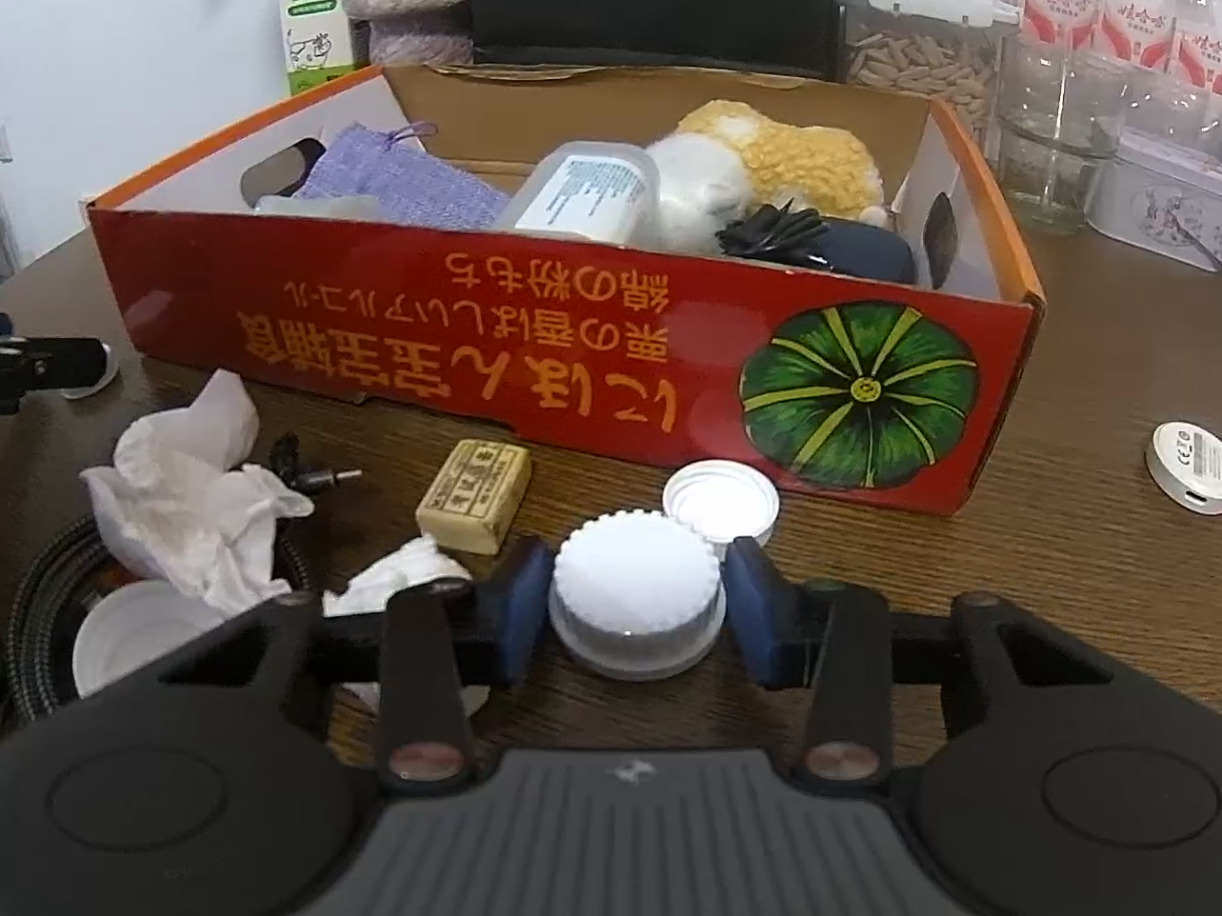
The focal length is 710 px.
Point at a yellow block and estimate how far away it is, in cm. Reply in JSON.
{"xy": [471, 495], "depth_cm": 18.1}
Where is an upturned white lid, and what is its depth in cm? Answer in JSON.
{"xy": [719, 500], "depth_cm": 18.2}
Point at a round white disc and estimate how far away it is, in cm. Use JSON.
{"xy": [1192, 465], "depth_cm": 18.8}
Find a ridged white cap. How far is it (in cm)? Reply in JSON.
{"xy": [638, 581], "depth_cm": 13.9}
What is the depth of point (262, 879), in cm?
3.7
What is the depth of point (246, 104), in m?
0.729
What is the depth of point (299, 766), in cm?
5.1
